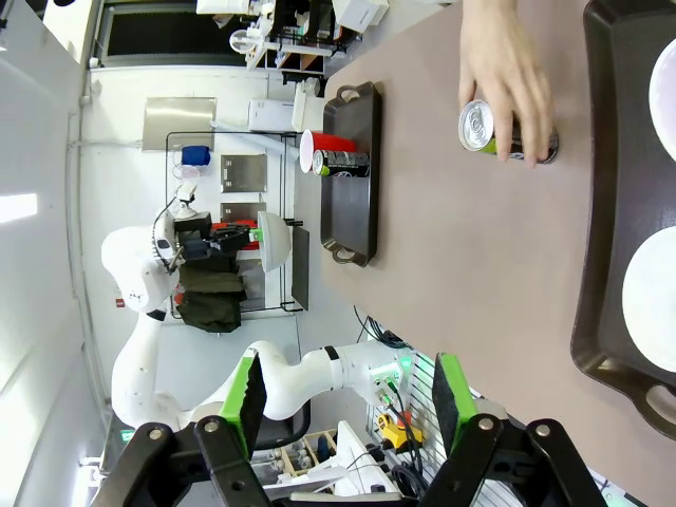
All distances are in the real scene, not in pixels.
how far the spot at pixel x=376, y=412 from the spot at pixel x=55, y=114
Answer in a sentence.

My estimate is 3.79 meters.

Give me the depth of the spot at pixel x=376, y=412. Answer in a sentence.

It's 1.10 meters away.

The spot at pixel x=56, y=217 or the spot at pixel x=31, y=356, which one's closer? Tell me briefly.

The spot at pixel x=31, y=356.

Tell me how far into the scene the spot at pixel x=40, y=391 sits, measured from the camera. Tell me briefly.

Estimated at 2.53 meters.

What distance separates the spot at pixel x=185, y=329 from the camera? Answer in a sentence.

The depth is 4.21 meters.

